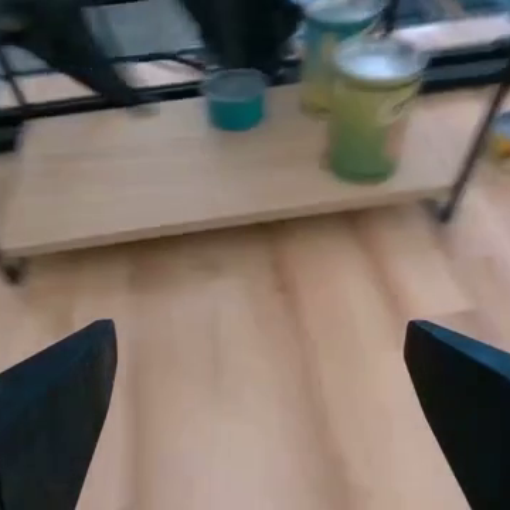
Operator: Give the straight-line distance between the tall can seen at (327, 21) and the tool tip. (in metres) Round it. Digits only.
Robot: 0.38
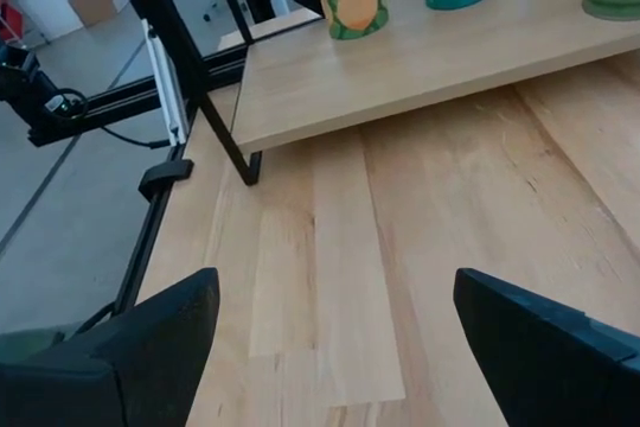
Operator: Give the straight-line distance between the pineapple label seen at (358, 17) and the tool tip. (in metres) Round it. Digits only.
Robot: 0.34
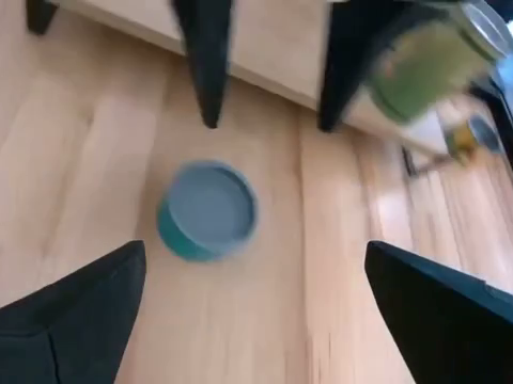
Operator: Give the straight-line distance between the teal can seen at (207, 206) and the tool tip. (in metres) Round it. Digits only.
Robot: 0.12
